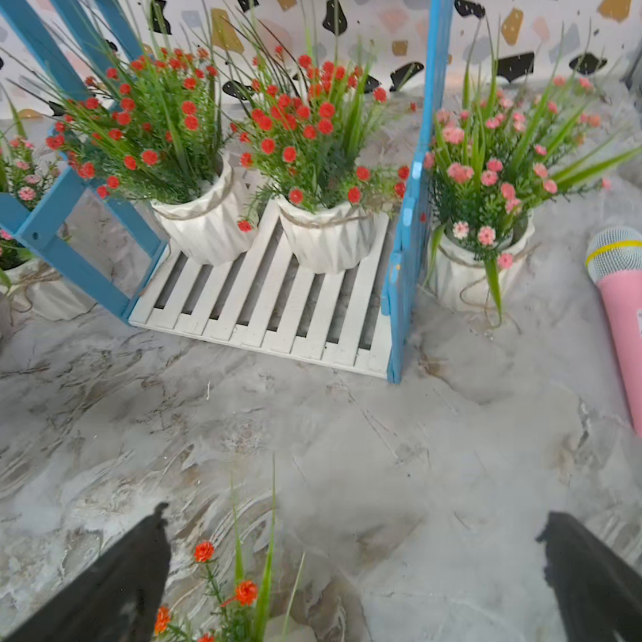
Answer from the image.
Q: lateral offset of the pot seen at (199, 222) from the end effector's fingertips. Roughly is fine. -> 15 centimeters left
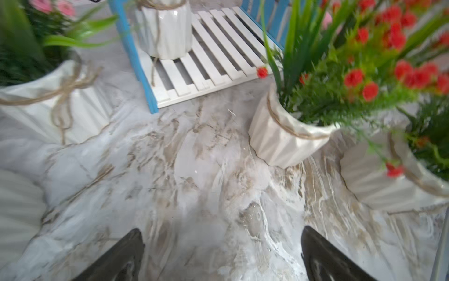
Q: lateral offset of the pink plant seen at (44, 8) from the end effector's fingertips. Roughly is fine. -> 12 centimeters left
